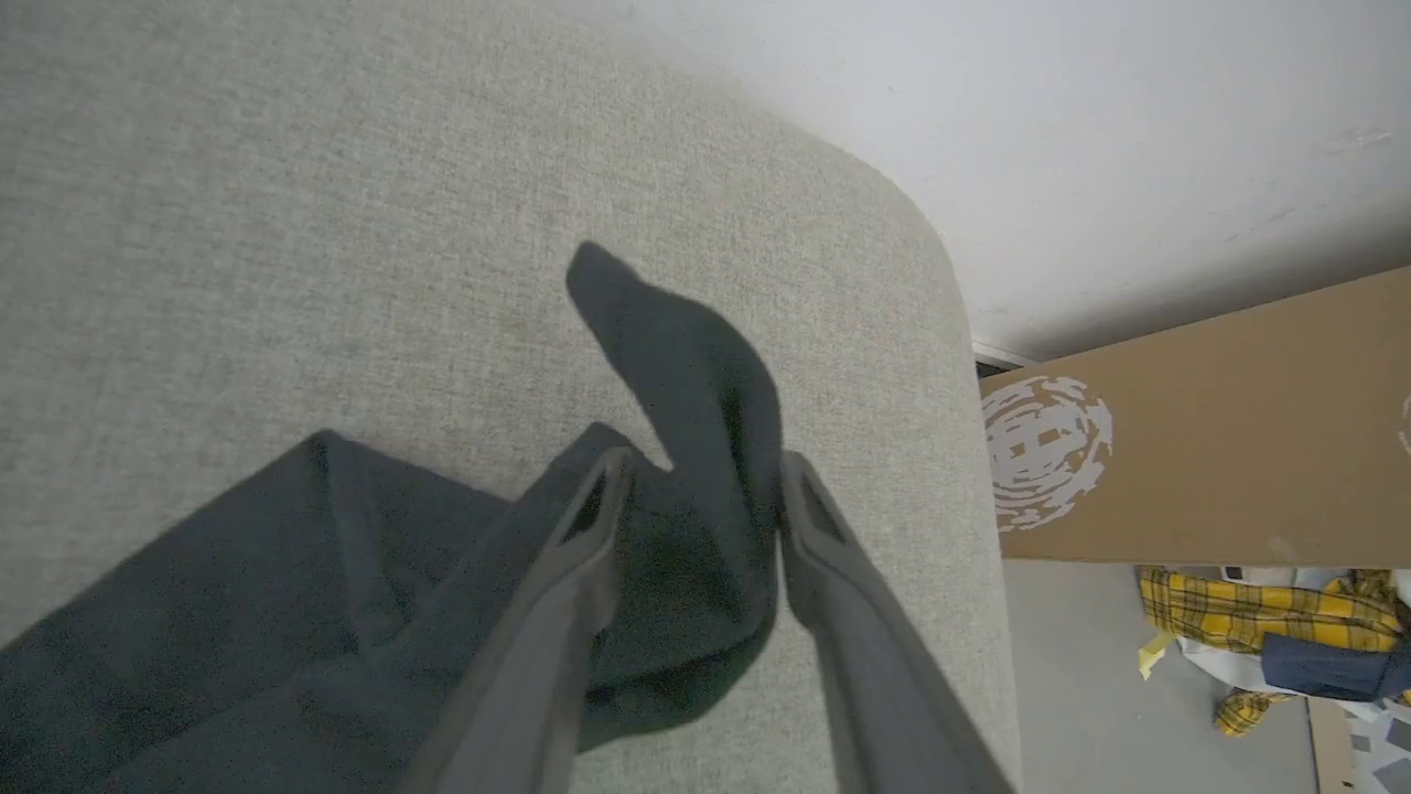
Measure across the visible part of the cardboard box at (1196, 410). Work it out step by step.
Actual size ≈ 23.1 cm
Endpoints: (1196, 323), (1196, 562)
Size in pixels = 562 − 323 = 239 px
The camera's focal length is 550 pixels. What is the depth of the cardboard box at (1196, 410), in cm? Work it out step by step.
Distance from the camera = focal length × actual size / size in pixels = 550 × 23.1 / 239 = 53.2 cm
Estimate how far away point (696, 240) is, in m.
0.20
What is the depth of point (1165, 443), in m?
0.53
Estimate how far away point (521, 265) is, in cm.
16.4
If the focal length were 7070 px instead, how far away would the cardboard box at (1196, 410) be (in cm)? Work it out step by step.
Distance from the camera = focal length × actual size / size in pixels = 7070 × 23.1 / 239 = 683.3 cm
